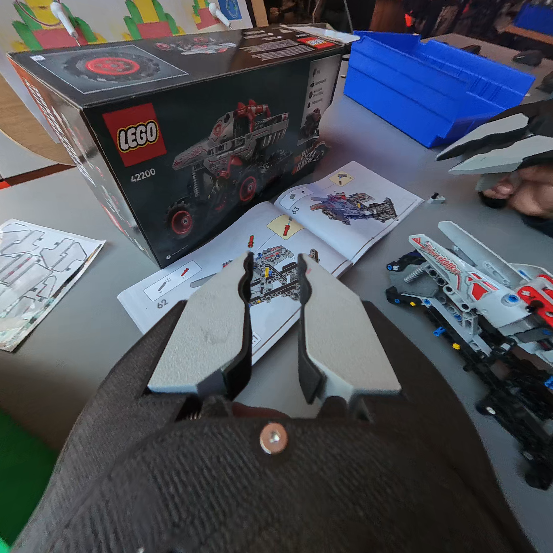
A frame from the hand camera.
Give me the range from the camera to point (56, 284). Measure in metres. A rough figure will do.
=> 0.21 metres
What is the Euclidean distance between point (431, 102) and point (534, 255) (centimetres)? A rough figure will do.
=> 30 centimetres
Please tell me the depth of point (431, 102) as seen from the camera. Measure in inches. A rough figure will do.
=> 16 inches
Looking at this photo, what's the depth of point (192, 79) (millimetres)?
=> 150 millimetres
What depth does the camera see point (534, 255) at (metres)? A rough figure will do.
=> 0.30 metres
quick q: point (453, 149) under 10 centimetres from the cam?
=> no
